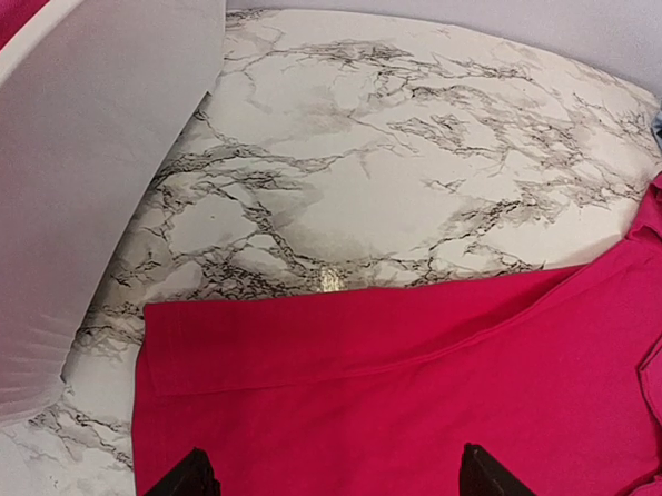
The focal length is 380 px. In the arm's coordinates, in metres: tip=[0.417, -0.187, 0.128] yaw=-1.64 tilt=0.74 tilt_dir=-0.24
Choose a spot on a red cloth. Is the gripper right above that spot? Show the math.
Red cloth: at (334, 406)
Going straight down, the gripper lands at: (308, 427)
Offset right in the picture ≈ 0.016 m
Offset up in the picture ≈ 0.012 m
Picture right, in the arm's axes = (cos(yaw), sin(yaw)) = (cos(-1.64), sin(-1.64)) = (-0.069, -0.998)
Picture up, in the arm's axes = (-sin(yaw), cos(yaw)) = (0.998, -0.069)
Move = offset right × picture right + offset up × picture up = 0.016 × (-0.069, -0.998) + 0.012 × (0.998, -0.069) = (0.011, -0.017) m
Target = tip + move = (0.417, -0.187) + (0.011, -0.017) = (0.428, -0.204) m
Distance to move = √(0.011² + (-0.017)²) = 0.02025 m
Lined up (within 0.02 m)? 0.02025 ≥ 0.02, so no
